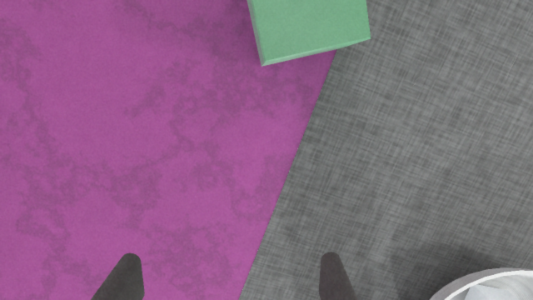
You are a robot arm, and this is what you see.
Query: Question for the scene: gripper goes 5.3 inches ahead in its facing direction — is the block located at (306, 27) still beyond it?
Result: no
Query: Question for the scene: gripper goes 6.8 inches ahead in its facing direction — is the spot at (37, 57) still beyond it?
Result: no
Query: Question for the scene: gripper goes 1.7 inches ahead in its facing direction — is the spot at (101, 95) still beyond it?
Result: yes
